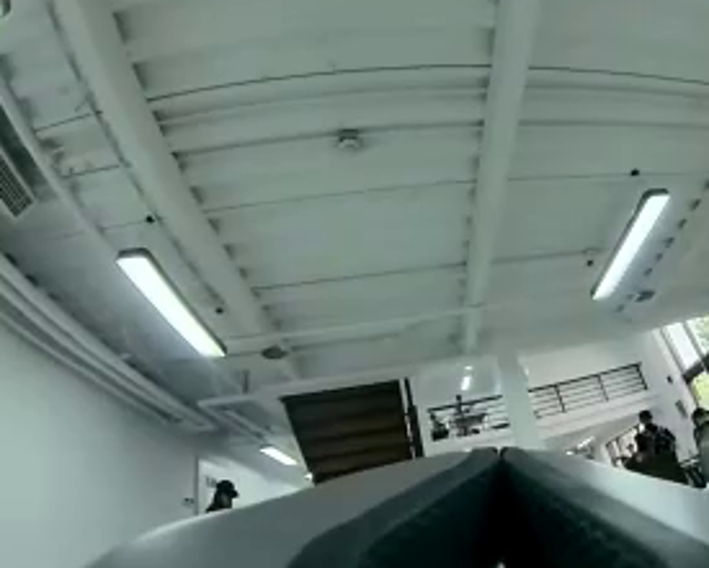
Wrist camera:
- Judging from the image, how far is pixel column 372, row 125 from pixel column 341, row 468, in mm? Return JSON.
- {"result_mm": 3997}
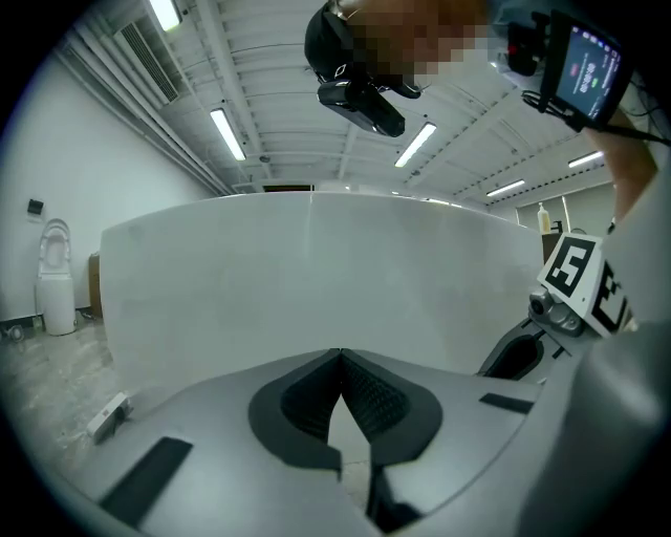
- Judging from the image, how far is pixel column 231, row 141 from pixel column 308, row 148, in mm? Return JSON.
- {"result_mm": 1476}
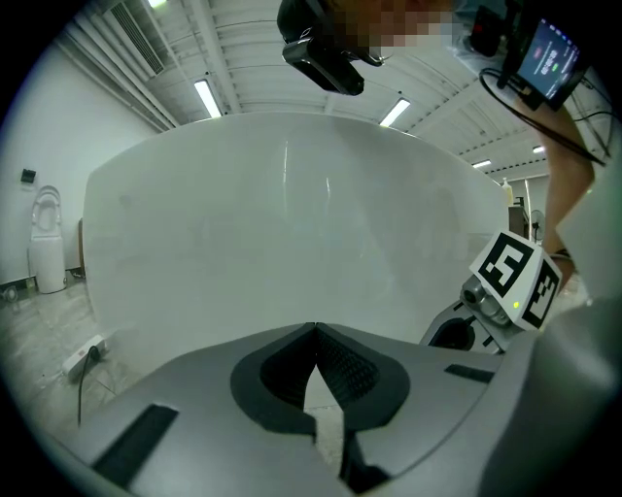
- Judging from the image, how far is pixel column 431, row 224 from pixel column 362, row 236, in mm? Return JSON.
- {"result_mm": 295}
